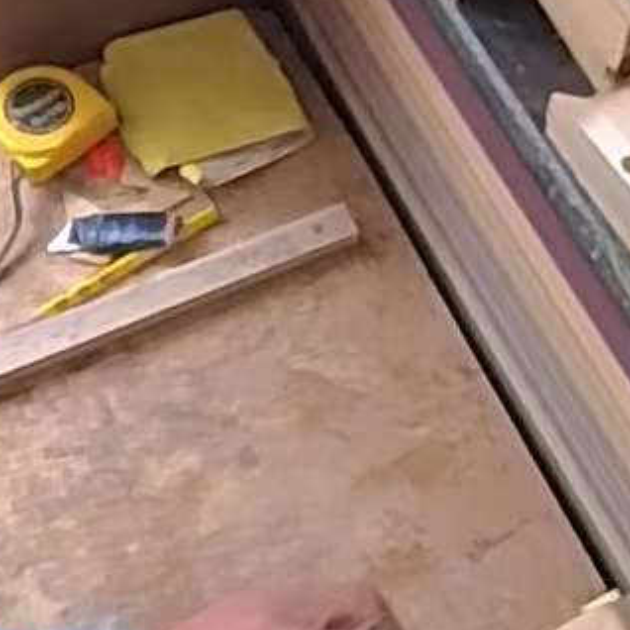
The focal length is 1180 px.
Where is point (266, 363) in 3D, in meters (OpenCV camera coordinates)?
(-0.024, 0.024, 0.577)

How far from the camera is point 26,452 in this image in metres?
0.554

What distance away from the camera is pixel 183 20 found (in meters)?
0.656

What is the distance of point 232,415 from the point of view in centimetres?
56.4

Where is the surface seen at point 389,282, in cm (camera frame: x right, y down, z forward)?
(3.8, -1.7, 59.6)

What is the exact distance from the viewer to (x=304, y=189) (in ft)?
2.026

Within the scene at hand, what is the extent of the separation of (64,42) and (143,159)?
0.079 meters

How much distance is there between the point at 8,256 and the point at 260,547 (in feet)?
0.653

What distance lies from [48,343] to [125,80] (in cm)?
17.2

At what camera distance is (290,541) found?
0.536 m

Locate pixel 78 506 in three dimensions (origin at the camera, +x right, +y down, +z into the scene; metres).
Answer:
(-0.108, 0.087, 0.542)

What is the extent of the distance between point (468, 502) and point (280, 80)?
0.842 feet

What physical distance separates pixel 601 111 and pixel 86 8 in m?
0.322

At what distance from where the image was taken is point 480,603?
521 mm

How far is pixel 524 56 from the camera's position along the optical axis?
0.459m

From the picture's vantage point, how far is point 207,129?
63.2 centimetres

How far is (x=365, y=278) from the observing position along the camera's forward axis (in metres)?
0.596

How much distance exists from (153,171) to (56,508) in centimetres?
18.5
